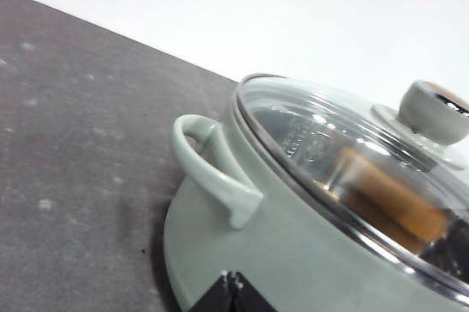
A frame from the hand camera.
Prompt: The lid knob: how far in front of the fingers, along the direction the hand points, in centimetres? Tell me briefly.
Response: 12.0 centimeters.

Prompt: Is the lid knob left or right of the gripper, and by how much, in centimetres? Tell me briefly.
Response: Probably 11.8 centimeters right.

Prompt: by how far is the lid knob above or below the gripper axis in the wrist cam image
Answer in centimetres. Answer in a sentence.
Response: It's 4.4 centimeters up.

